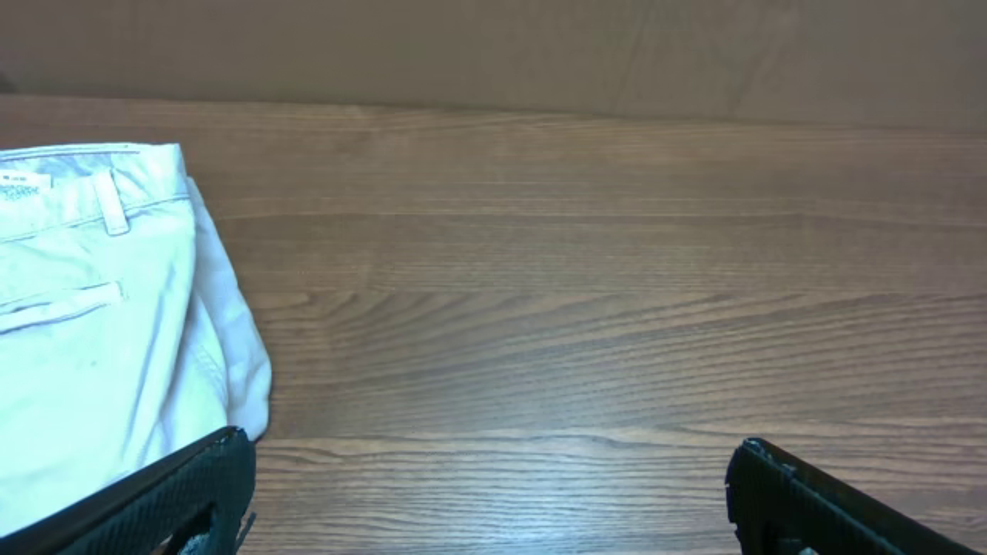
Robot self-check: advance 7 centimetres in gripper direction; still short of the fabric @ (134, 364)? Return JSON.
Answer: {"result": true}
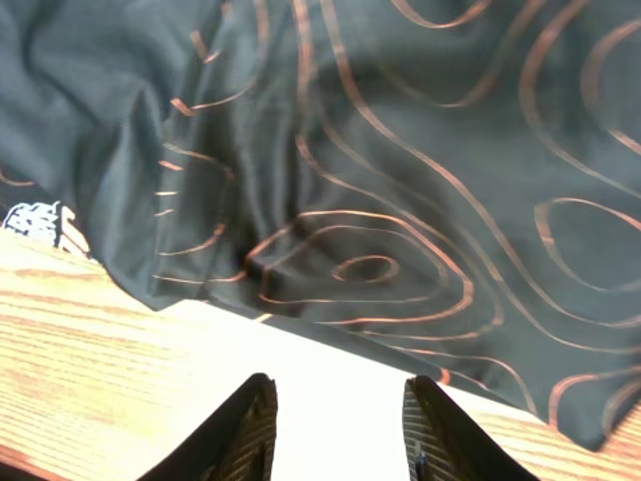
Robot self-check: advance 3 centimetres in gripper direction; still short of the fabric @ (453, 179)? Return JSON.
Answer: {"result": true}
